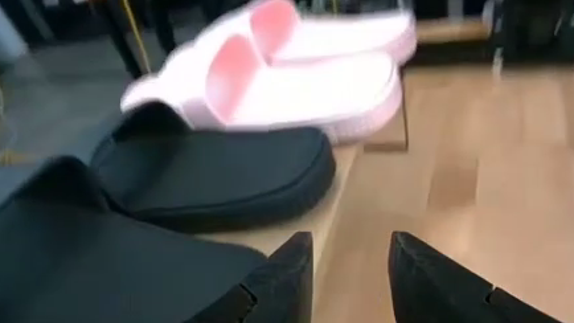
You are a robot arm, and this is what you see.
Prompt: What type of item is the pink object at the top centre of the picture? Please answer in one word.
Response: Sandal

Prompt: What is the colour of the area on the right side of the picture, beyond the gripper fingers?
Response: Light brown

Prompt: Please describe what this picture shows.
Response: A blurry close-up shows pink and black slide sandals resting on a surface beside a light wood-toned area, with two dark gripper fingers at the bottom edge.

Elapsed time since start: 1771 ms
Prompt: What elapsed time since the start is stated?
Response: The stated elapsed time is 1771 ms.

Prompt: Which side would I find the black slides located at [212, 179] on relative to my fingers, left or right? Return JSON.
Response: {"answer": "left"}

